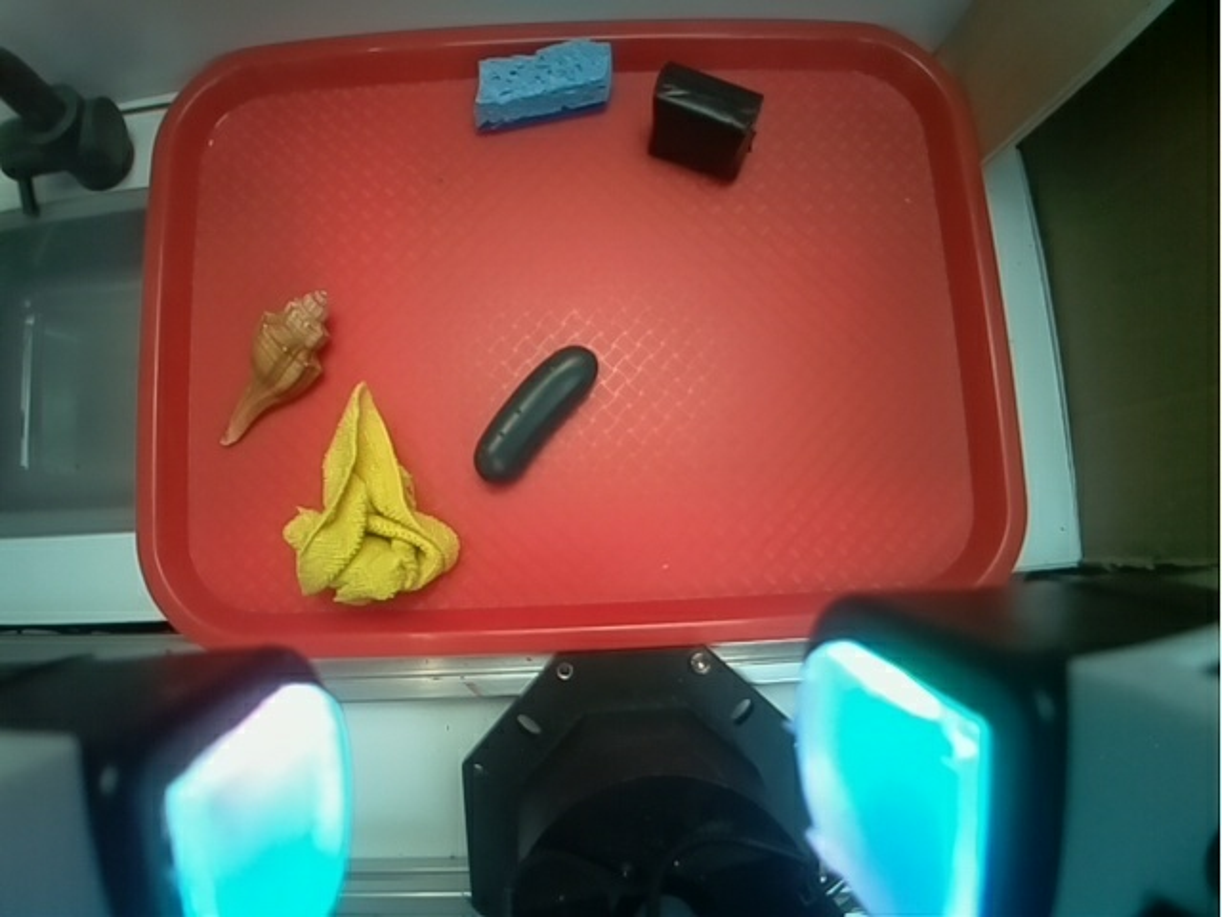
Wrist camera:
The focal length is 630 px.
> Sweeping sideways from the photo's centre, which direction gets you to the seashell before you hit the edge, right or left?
left
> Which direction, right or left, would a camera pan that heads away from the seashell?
right
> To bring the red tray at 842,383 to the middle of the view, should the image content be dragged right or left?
left
